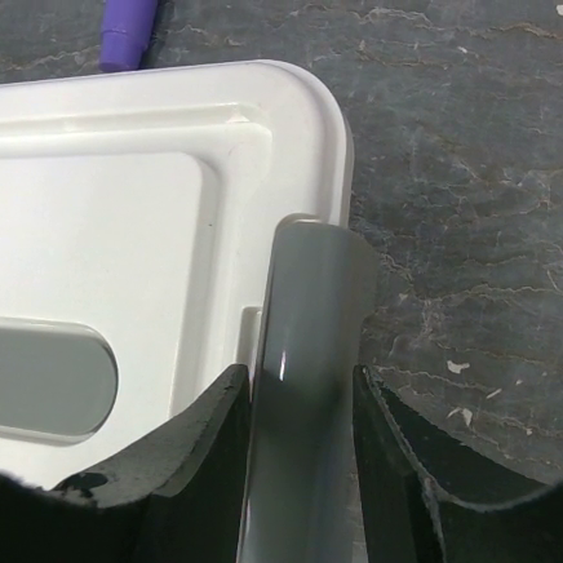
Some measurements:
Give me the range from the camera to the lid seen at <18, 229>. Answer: About 20.1 centimeters
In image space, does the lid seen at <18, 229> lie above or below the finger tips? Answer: Above
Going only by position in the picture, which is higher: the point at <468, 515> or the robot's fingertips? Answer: The robot's fingertips
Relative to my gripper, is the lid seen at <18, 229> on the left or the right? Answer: Left
